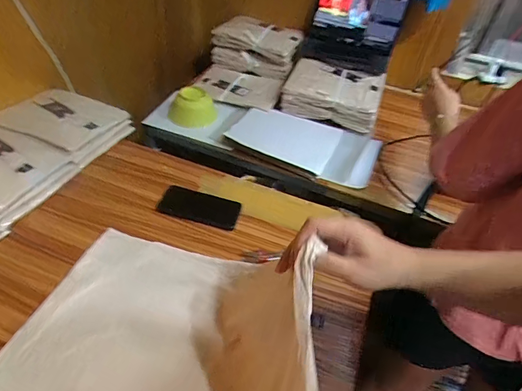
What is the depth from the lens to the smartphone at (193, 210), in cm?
78.8
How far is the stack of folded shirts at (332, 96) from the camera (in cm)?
109.1
